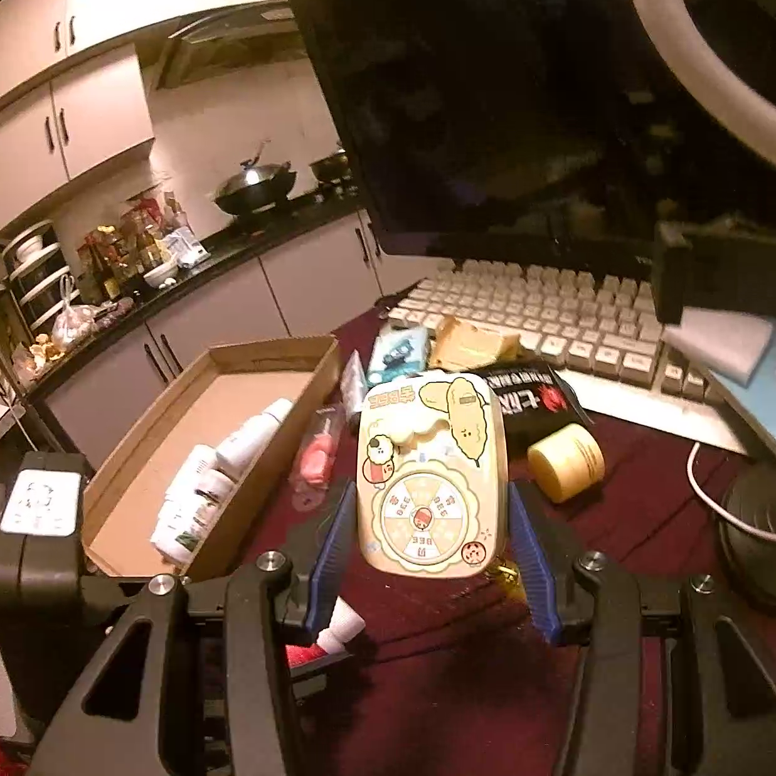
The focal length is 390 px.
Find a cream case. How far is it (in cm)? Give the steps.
Position in the image: (430, 471)
Endpoints: (432, 372), (432, 577)
Size in the image = 577 − 372 = 205 px
True size ≈ 6.2 cm
Distance = focal length × true size ÷ size in the image = 390 × 6.2 ÷ 205 = 11.8 cm
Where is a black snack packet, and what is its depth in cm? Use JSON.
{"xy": [538, 403], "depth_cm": 26.2}
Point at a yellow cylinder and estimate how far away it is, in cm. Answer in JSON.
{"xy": [566, 460], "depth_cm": 20.6}
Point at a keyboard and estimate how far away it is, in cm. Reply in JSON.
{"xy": [594, 330], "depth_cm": 31.6}
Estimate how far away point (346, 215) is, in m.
1.171
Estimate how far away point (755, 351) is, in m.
0.203
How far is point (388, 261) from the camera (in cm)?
134.8
